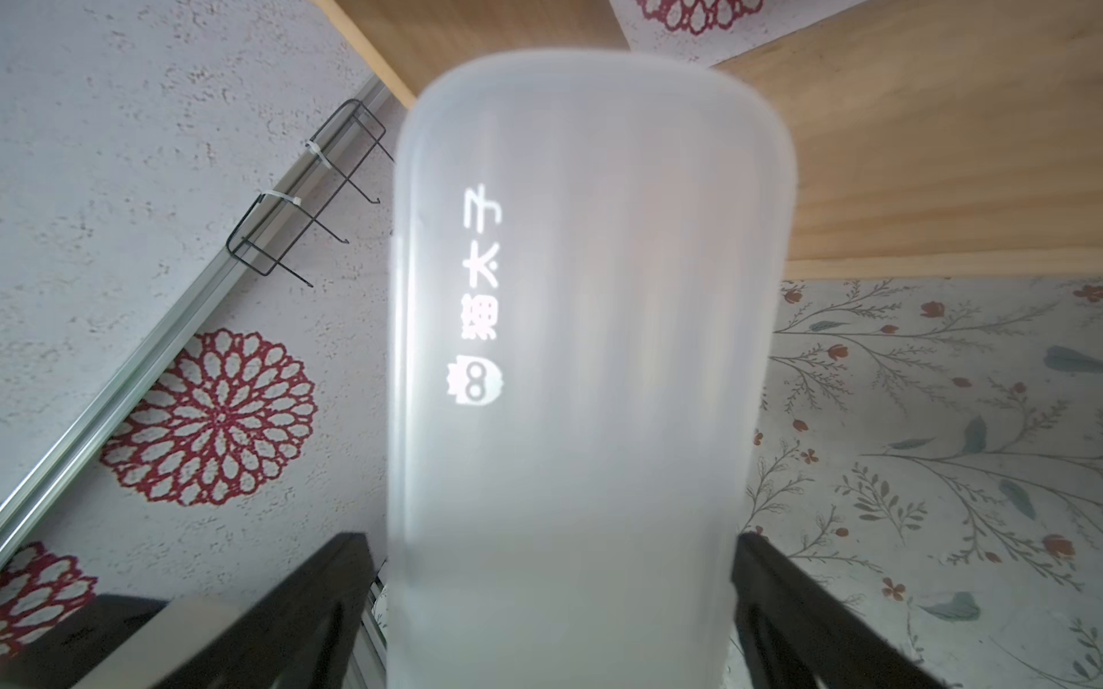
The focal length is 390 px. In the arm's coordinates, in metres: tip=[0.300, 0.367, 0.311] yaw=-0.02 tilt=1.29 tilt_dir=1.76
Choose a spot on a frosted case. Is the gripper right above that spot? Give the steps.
Frosted case: at (595, 178)
Going straight down, the gripper lands at: (801, 673)
Gap right in the image ≈ 0.048 m, after correcting for the viewing angle (in raw pixels, the point is left of the landing spot)
Gap up in the image ≈ 0.043 m
Image right, in the arm's axes = (cos(yaw), sin(yaw)) = (cos(-0.02), sin(-0.02)) = (1.000, -0.020)
Image up, in the arm's axes = (-sin(yaw), cos(yaw)) = (0.020, 1.000)
Move = gap right · image right + gap up · image up = 0.048 · (1.000, -0.020) + 0.043 · (0.020, 1.000) = (0.049, 0.042) m
Goal = tip + move = (0.300, 0.367) + (0.049, 0.042) = (0.349, 0.409) m
Distance to move = √(0.049² + 0.042²) = 0.065 m
Lined up (within 0.02 m)? 0.065 ≥ 0.02, so no
